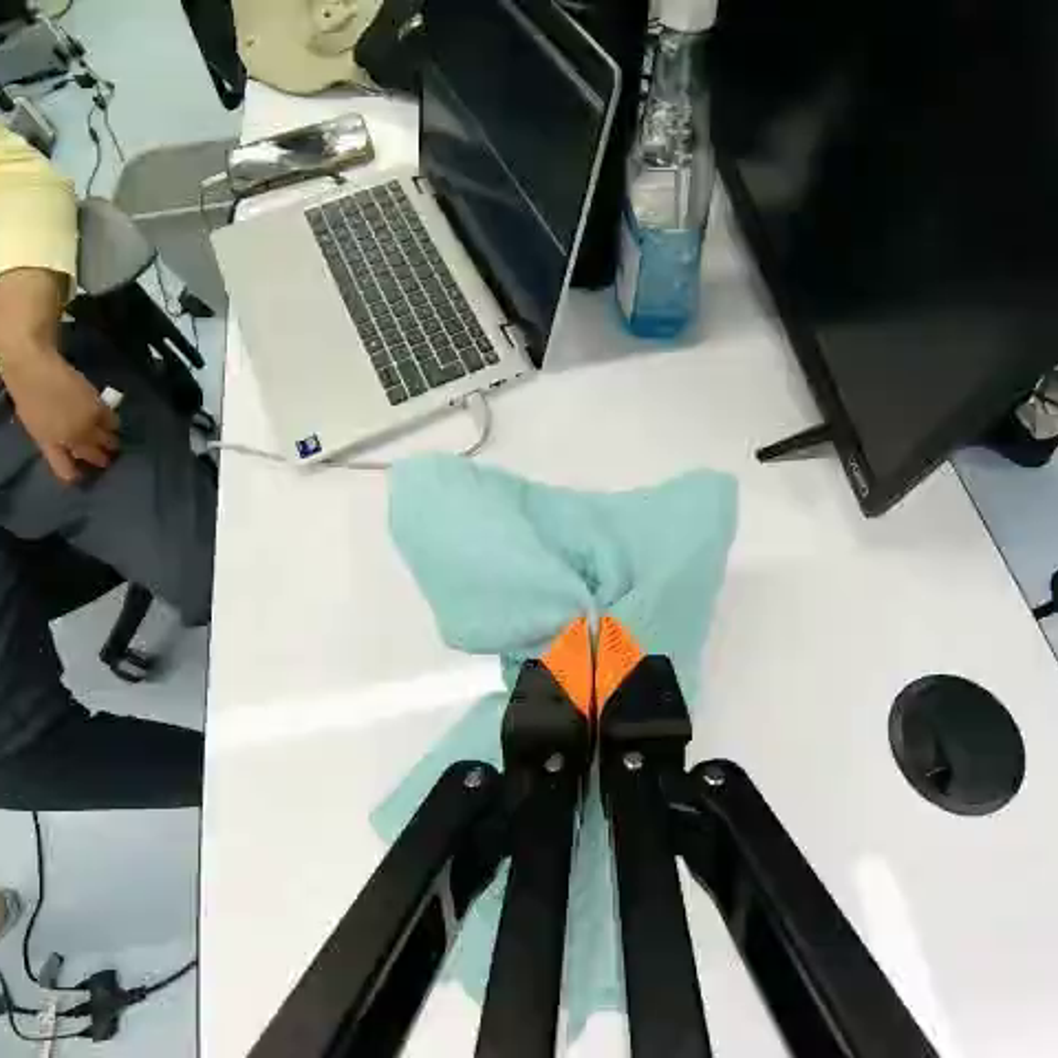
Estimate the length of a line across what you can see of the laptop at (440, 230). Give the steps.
True span ≈ 36.4 cm
Edge pixels: (271, 417), (603, 52)
Span in pixels = √((603 - 271)² + (417 - 52)²) = 493 px
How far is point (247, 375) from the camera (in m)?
0.47
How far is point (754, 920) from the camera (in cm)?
10.1
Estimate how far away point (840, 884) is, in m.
0.32
